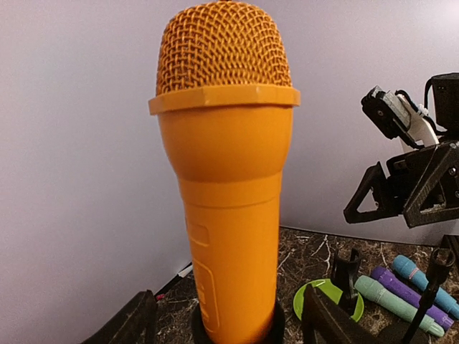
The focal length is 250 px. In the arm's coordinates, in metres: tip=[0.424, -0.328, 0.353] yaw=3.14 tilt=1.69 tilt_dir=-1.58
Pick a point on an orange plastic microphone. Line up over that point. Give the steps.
Orange plastic microphone: at (225, 100)
Spot straight below the gripper: (229, 303)
Gap right in the picture ≈ 0.006 m
Gap up in the picture ≈ -0.016 m (measured in the arm's xy plane; from this camera angle, the point appears above the landing spot)
Picture right, in the arm's axes = (cos(yaw), sin(yaw)) = (cos(3.14), sin(3.14)) = (-1.000, 0.002)
Picture up, in the arm's axes = (-sin(yaw), cos(yaw)) = (-0.002, -1.000)
Move = gap right × picture right + gap up × picture up = 0.006 × (-1.000, 0.002) + (-0.016) × (-0.002, -1.000) = (-0.006, 0.016) m
New position = tip + move = (0.424, -0.328) + (-0.006, 0.016) = (0.418, -0.312) m
Distance to move = √((-0.006)² + 0.016²) = 0.017 m
Lined up already (within 0.02 m)? 0.017 < 0.02, so yes
